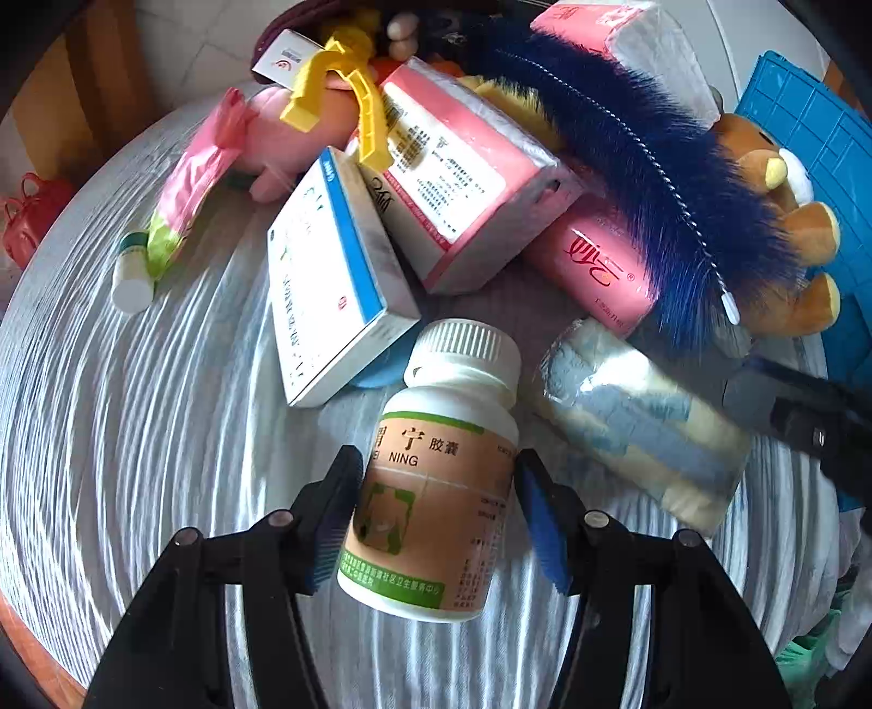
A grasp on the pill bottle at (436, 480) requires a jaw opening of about 0.05 m.
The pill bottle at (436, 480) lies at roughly 0.09 m from the camera.
